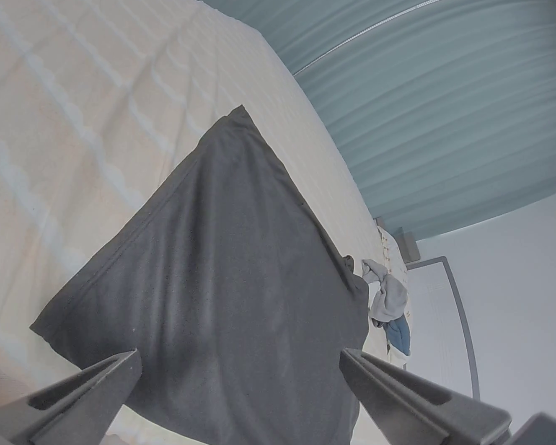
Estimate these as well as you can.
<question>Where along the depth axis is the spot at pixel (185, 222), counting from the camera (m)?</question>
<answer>0.191 metres</answer>
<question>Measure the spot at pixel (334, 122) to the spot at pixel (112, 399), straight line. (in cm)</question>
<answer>172.7 centimetres</answer>
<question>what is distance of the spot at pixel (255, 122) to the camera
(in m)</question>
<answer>0.435 metres</answer>
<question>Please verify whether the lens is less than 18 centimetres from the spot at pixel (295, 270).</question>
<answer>No</answer>
